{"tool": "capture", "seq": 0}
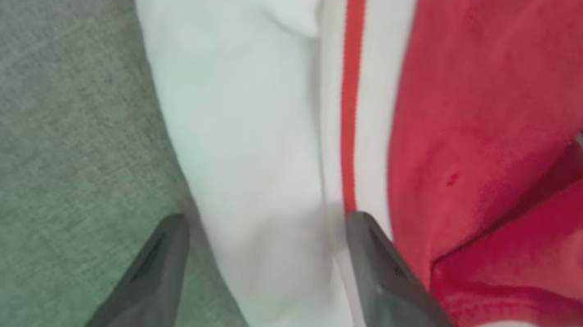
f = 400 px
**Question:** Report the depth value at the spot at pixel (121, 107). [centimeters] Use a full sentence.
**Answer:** Looking through the camera, the spot at pixel (121, 107) is about 9.9 cm away.

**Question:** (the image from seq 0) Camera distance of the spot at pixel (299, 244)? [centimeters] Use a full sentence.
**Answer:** The spot at pixel (299, 244) is at a depth of 10.2 cm.

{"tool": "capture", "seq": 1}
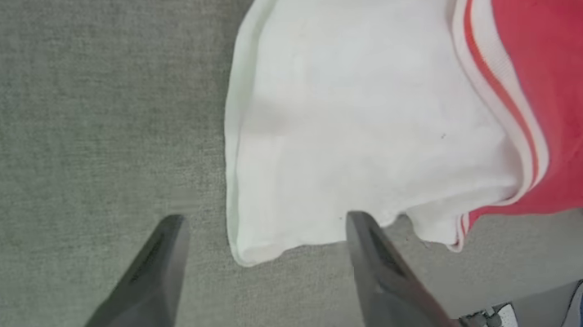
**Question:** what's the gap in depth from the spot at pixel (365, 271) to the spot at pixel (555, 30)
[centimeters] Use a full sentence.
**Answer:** The additional distance from the camera to the spot at pixel (555, 30), beyond the spot at pixel (365, 271), is 6.9 cm.

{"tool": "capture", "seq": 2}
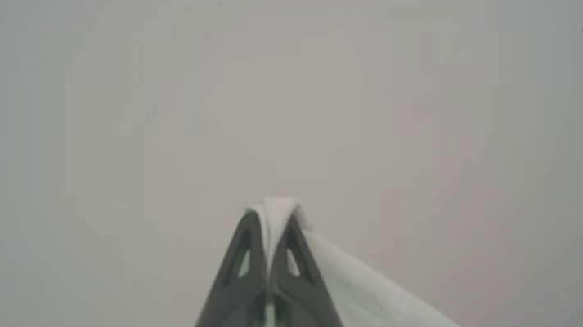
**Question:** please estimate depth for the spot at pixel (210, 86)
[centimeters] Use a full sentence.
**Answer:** The estimated depth of the spot at pixel (210, 86) from the camera is 35.7 cm.

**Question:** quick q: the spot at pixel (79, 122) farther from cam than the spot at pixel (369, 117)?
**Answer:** No

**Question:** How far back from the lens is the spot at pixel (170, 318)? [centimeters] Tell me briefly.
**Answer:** The depth of the spot at pixel (170, 318) is 35.6 cm.

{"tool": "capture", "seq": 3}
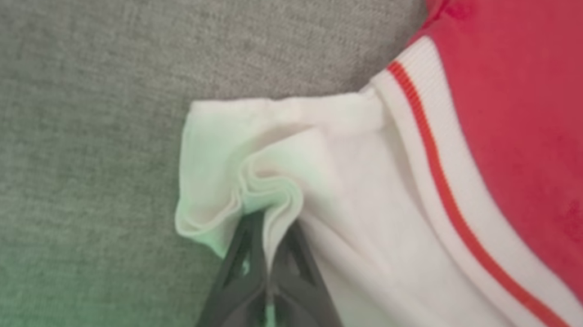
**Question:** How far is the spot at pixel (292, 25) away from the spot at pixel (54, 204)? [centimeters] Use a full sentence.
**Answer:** The segment joining the spot at pixel (292, 25) and the spot at pixel (54, 204) has a length of 6.8 cm.

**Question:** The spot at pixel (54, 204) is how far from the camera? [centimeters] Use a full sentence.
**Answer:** From where the picture was taken, the spot at pixel (54, 204) is about 7.9 cm away.

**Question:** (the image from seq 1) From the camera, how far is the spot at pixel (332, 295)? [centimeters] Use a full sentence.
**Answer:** The spot at pixel (332, 295) has a depth from the camera of 20.0 cm.

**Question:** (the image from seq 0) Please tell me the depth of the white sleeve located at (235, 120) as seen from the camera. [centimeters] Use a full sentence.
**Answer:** The distance between the lens and the white sleeve located at (235, 120) is 9.6 cm.

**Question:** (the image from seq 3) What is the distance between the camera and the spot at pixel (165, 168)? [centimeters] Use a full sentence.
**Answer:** Along the camera's viewing axis, the spot at pixel (165, 168) is 8.7 cm out.

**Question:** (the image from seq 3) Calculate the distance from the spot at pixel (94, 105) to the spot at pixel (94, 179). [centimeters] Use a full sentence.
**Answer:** The actual distance between the spot at pixel (94, 105) and the spot at pixel (94, 179) is close to 1.6 cm.

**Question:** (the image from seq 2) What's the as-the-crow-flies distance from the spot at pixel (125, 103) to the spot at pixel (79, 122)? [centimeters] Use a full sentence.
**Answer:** The 3D distance between the spot at pixel (125, 103) and the spot at pixel (79, 122) comes to 4.4 cm.

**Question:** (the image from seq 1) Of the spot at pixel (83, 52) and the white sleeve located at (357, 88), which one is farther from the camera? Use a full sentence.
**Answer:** Comparing the spot at pixel (83, 52) and the white sleeve located at (357, 88), the more distant object is the white sleeve located at (357, 88).

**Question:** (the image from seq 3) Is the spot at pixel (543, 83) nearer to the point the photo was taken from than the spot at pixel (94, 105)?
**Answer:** No

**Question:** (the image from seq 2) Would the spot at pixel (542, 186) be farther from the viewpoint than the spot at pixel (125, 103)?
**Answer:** Yes

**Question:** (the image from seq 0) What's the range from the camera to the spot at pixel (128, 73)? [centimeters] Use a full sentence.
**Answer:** The distance between the lens and the spot at pixel (128, 73) is 9.9 cm.

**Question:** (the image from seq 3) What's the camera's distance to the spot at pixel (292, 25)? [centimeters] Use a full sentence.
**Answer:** The spot at pixel (292, 25) has a depth from the camera of 10.0 cm.

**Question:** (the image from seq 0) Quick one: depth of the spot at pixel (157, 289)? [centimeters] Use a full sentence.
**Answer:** The distance from the camera to the spot at pixel (157, 289) is 7.7 cm.

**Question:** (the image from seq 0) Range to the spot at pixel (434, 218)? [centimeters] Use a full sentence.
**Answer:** The distance from the camera to the spot at pixel (434, 218) is 10.8 cm.

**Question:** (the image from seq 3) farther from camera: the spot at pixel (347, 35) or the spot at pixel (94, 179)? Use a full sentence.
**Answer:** Of the spot at pixel (347, 35) and the spot at pixel (94, 179), the more distant from the viewpoint is the spot at pixel (347, 35).

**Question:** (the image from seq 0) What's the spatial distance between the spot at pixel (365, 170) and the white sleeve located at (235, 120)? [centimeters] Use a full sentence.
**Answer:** Taking depth into account, the spot at pixel (365, 170) and the white sleeve located at (235, 120) are 3.5 cm apart.

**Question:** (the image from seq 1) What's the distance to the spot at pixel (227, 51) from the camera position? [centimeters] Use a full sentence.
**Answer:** The camera is separated from the spot at pixel (227, 51) by 13.3 cm.

